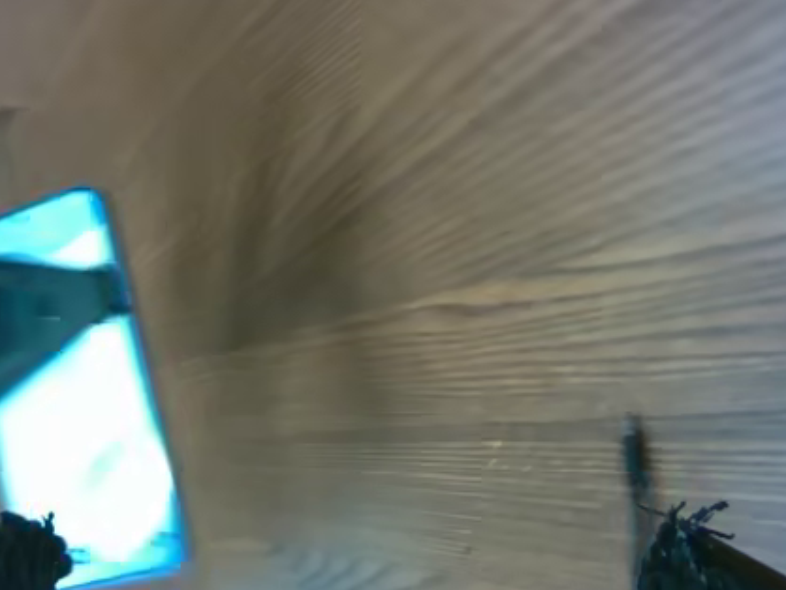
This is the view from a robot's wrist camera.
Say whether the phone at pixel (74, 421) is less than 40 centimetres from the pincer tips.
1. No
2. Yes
2
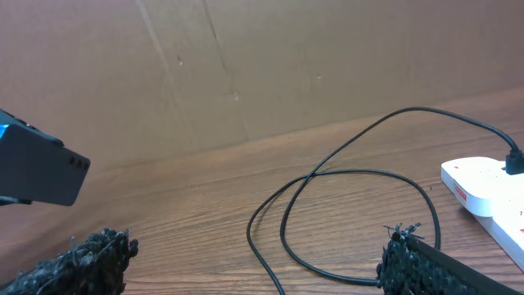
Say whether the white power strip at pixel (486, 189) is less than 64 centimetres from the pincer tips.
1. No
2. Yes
2
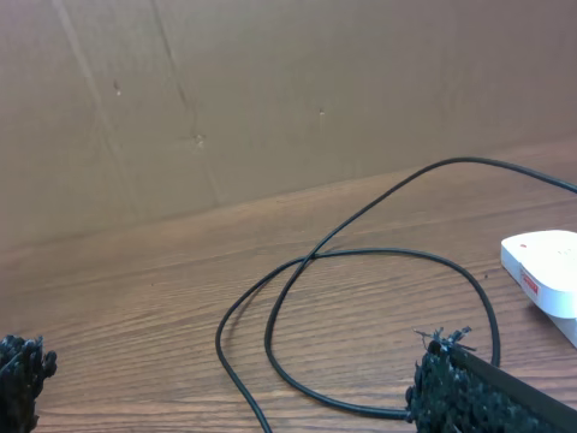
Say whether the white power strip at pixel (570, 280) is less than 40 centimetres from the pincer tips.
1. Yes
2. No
1
